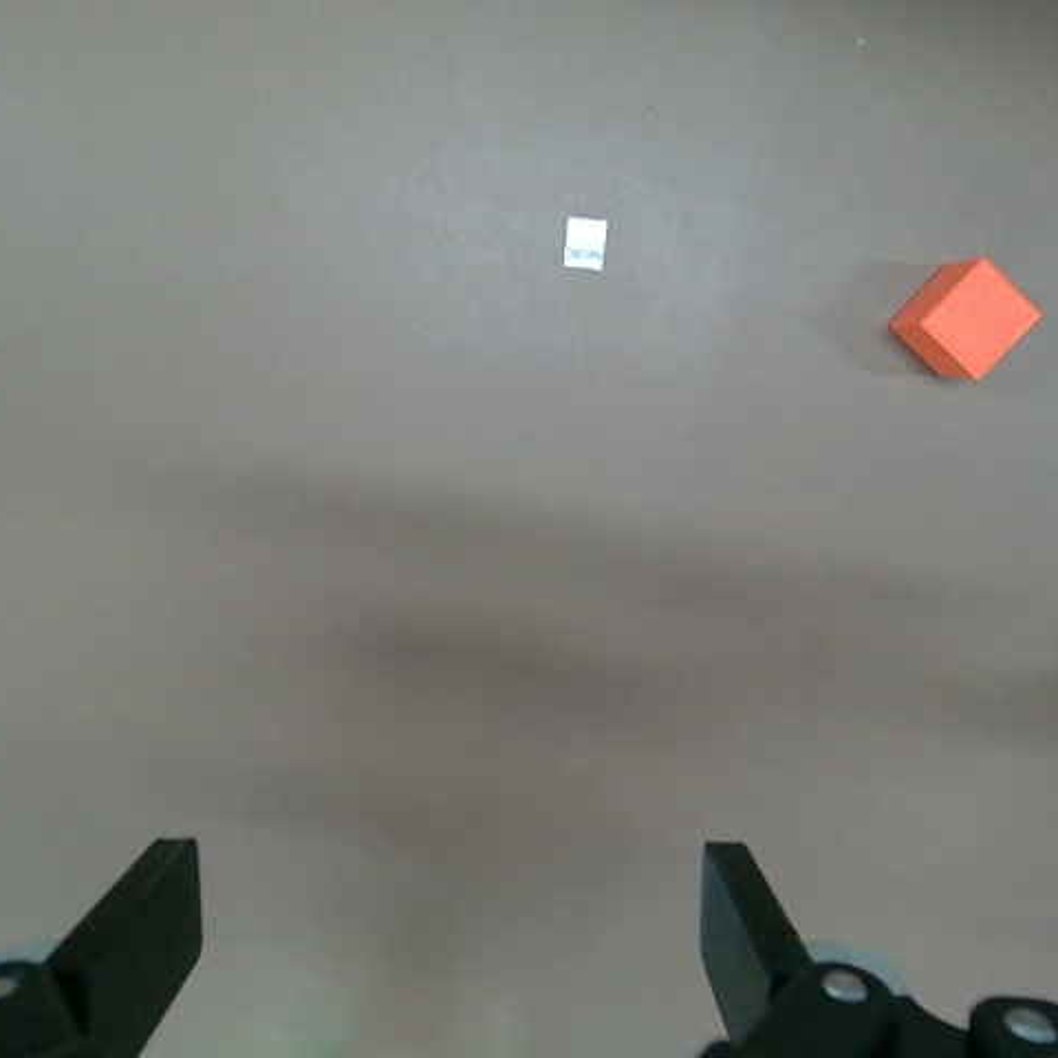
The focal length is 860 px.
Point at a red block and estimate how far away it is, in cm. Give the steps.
Position in the image: (968, 318)
Opposite edges: (927, 283), (1003, 355)
Size in the image = √((1003 − 927)² + (355 − 283)²) = 105 px
Real size ≈ 6.3 cm
Depth = focal length × real size ÷ size in the image = 860 × 6.3 ÷ 105 = 51.6 cm
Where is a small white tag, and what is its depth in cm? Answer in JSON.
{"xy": [585, 236], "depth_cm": 52.5}
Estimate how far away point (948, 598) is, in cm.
56.8
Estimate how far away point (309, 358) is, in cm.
54.8
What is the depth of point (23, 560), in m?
0.586
